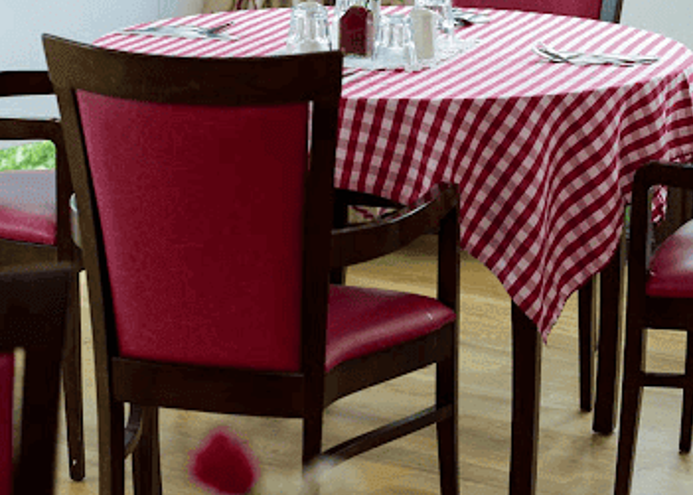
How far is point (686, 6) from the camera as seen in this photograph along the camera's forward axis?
16.0 ft

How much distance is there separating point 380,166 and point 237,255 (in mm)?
597

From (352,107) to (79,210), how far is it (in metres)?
0.62

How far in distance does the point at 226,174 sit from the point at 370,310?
46 cm

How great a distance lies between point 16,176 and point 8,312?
84.9 inches

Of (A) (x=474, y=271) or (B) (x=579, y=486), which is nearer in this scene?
(B) (x=579, y=486)

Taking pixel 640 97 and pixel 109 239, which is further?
pixel 640 97

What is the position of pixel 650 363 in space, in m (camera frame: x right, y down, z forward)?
(0.72, 0.28, 4.36)

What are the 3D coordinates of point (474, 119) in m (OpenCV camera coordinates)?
(0.22, -0.22, 3.23)

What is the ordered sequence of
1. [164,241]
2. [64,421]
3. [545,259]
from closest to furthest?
[164,241]
[545,259]
[64,421]

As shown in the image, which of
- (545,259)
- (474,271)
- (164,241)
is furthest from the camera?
(474,271)

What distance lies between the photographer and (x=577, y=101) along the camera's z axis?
3285 mm

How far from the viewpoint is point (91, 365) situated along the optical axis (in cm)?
432

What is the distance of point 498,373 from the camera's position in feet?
14.2

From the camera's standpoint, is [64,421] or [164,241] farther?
[64,421]

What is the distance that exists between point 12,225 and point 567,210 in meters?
1.05

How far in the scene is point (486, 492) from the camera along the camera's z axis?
12.0 ft

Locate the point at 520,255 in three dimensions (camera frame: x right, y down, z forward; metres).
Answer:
(0.31, 0.01, 3.25)

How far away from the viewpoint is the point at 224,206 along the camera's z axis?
2.70m

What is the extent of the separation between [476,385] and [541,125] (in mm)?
1153

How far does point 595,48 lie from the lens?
376 centimetres

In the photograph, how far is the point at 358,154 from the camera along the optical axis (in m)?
3.27

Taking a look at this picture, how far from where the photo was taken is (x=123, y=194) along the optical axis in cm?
277
